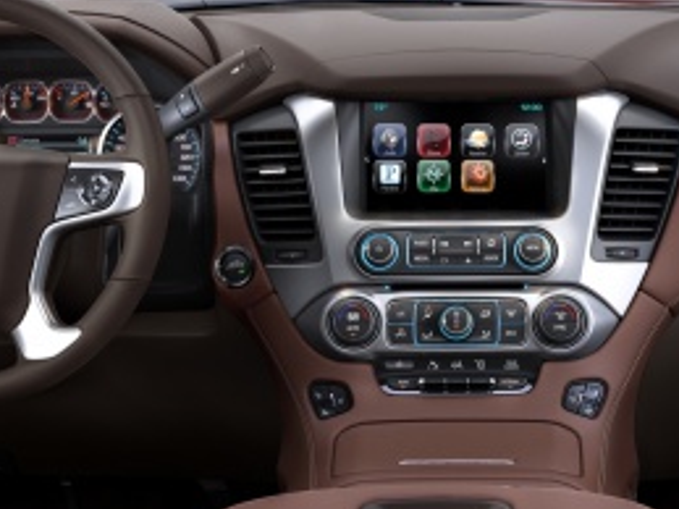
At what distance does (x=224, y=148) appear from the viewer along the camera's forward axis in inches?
140

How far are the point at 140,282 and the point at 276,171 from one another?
74cm

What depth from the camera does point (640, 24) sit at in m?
3.63

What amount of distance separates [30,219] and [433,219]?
3.00 ft

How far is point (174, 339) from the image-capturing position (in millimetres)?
3693

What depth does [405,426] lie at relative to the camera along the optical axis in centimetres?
348

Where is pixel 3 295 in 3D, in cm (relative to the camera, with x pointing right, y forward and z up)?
(-44, 281, -5)

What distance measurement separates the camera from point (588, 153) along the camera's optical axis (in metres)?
3.51

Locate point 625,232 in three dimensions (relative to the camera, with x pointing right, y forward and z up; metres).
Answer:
(0.48, 3.53, 0.04)

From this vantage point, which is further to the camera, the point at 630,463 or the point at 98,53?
the point at 630,463

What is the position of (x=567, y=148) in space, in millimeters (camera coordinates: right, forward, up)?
(384, 3517, 179)

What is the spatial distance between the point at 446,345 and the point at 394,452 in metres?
0.20

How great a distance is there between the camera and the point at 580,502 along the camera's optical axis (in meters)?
2.61

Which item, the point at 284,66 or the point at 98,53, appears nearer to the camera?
the point at 98,53

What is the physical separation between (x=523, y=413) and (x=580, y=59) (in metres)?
0.60

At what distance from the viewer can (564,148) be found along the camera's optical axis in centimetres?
352

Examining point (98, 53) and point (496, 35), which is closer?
point (98, 53)

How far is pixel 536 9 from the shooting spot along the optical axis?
152 inches

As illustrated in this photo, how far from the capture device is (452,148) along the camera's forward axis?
3.55m

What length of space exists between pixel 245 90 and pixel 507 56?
73 cm

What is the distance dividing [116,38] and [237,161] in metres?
0.32
